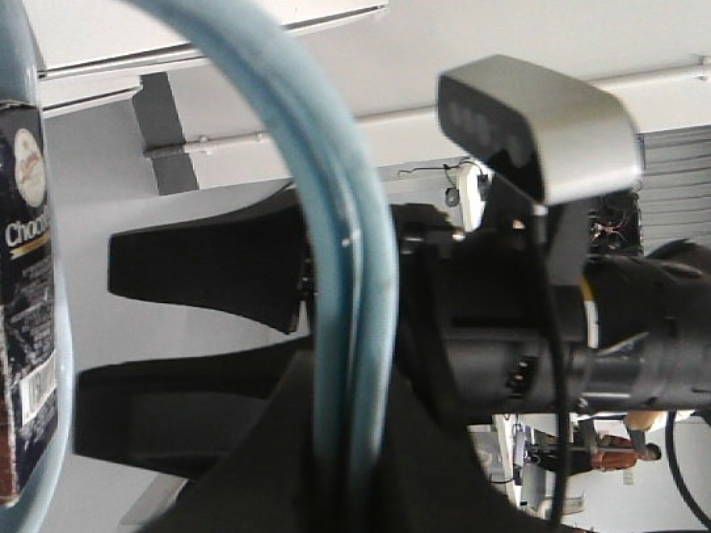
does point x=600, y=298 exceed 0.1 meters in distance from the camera yes
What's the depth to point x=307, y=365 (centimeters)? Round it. 10 centimeters
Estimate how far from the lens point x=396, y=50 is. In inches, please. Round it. 51 inches
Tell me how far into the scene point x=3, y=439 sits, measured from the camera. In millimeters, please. 192 millimeters
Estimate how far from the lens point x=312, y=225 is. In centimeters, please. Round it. 9 centimeters
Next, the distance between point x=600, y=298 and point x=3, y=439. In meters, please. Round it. 0.20 meters
